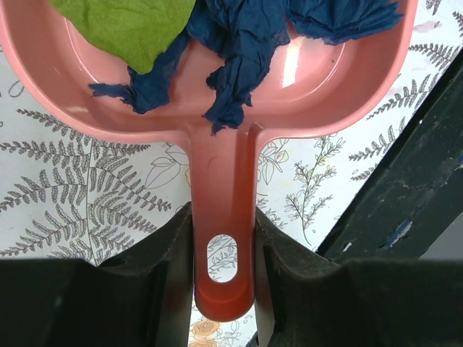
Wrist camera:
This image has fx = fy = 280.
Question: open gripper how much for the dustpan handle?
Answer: Close to 2.5 centimeters.

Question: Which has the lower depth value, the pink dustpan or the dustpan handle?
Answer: The dustpan handle is nearer.

